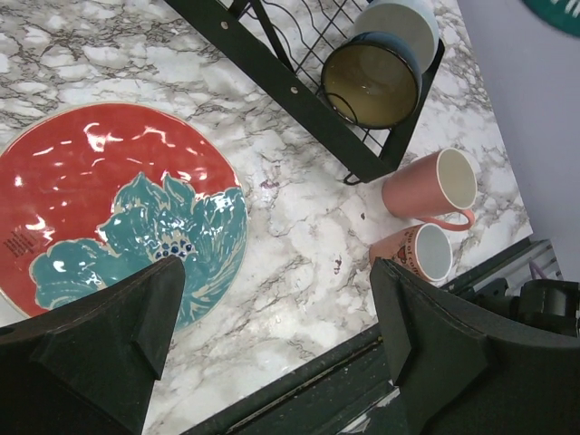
[request] Would the fingertips overshoot the level of the white bowl at (405, 18) were the gripper moved 20 cm forward along its axis?
[reply] no
[request] To be horizontally centred in the wrist-camera photo, does the white bowl at (405, 18) need to move right or left?
[reply] left
[request] Answer right or left: which side of the dark bowl at (372, 74) is the gripper on in the image?
[reply] left
